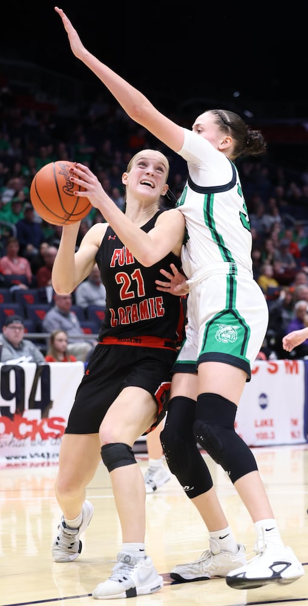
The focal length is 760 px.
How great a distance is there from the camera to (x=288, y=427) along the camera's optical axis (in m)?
9.62

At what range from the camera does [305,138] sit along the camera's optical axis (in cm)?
2433

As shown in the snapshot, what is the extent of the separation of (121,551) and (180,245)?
1391 millimetres

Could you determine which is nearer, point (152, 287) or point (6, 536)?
point (152, 287)

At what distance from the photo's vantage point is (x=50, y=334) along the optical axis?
909cm

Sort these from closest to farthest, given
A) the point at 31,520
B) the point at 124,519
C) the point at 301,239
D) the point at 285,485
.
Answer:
the point at 124,519 < the point at 31,520 < the point at 285,485 < the point at 301,239

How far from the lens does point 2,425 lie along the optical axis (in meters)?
7.72

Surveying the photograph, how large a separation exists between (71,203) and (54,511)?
2.76 m

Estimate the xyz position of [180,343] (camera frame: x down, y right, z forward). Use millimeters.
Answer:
(205, 130, 3816)

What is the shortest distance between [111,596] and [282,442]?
263 inches

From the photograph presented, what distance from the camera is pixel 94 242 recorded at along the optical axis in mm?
3947

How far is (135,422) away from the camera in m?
3.36

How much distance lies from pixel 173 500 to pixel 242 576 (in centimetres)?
315

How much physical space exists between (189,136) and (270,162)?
20.3 m

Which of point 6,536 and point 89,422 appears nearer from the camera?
point 89,422

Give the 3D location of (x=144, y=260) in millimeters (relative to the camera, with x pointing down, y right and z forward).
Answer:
(-180, -39, 3264)

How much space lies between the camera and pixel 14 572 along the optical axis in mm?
3629

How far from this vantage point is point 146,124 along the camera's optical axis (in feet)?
10.7

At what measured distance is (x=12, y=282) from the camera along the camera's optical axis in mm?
11266

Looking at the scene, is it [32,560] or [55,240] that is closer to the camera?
[32,560]

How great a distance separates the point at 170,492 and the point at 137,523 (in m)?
3.22

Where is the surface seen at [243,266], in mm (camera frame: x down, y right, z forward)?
(-164, 400, 3402)

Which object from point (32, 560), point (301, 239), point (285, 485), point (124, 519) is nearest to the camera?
point (124, 519)
